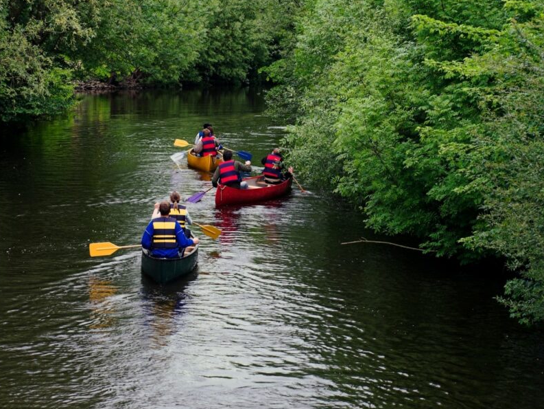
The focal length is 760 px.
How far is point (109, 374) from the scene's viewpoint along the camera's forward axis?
10.9 metres

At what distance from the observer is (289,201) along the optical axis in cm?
2294

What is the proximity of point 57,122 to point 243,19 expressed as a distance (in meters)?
32.1

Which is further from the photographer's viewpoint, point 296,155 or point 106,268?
point 296,155

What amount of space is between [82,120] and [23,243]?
84.1 feet

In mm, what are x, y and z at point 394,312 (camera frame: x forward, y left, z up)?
(13828, -2214, -1944)

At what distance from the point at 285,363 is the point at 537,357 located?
3983mm

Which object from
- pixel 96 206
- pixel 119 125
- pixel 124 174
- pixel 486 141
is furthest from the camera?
pixel 119 125

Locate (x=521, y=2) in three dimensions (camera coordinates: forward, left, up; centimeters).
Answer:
(1466, -475, 385)

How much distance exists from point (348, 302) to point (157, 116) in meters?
32.3

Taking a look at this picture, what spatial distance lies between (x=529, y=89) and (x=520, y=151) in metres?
1.04

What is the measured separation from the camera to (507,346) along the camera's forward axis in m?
12.5

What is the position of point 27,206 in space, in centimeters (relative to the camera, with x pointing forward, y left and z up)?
(2068, 673, -6)

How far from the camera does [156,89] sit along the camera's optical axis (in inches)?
2708

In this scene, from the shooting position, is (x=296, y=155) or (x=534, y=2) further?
(x=296, y=155)

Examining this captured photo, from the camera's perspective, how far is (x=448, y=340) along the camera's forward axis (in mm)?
12575

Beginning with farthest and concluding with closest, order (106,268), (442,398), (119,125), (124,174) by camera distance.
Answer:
(119,125) > (124,174) > (106,268) > (442,398)

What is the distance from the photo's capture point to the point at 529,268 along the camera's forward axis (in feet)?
44.5

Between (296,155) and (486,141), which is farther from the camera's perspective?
(296,155)

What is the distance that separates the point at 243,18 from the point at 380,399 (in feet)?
203

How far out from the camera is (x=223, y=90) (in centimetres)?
7183

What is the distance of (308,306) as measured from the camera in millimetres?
13947

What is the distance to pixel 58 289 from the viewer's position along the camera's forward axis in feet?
46.8
